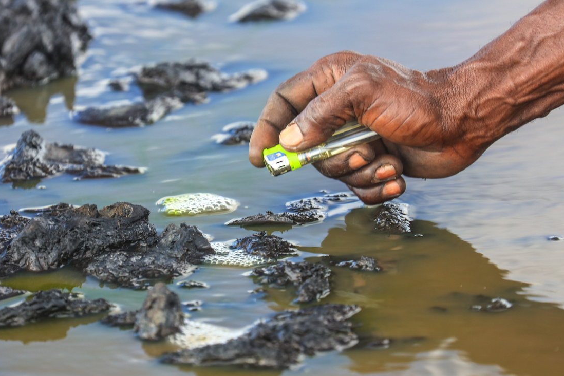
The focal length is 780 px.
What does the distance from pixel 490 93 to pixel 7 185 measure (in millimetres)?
1720

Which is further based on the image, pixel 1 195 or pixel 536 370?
pixel 1 195

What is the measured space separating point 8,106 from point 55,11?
3.44ft

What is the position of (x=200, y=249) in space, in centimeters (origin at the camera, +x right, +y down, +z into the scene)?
(-24, 18, 228)

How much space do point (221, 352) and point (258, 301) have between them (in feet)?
0.91

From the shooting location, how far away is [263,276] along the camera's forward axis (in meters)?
2.17

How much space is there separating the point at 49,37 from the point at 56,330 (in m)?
2.46

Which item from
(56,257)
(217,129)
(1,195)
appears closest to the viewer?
(56,257)

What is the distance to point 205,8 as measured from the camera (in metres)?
4.95

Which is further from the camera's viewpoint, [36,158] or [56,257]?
[36,158]

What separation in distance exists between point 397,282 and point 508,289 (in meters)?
0.30

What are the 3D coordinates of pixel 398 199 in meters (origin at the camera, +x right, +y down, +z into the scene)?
(0.40, 0.04, 2.66)

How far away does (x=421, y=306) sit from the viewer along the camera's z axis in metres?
2.03

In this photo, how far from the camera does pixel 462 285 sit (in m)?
2.12

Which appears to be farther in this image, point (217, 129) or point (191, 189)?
point (217, 129)

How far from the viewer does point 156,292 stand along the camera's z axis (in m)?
1.90

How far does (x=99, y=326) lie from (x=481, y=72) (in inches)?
51.0

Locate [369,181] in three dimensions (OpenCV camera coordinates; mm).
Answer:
(279, -22, 2484)

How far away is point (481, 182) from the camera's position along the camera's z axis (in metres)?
2.72

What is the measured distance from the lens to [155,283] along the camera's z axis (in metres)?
2.15

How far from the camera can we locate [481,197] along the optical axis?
8.58ft

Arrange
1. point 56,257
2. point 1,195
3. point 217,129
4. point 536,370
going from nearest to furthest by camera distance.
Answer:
1. point 536,370
2. point 56,257
3. point 1,195
4. point 217,129

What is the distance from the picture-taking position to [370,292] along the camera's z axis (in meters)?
2.10
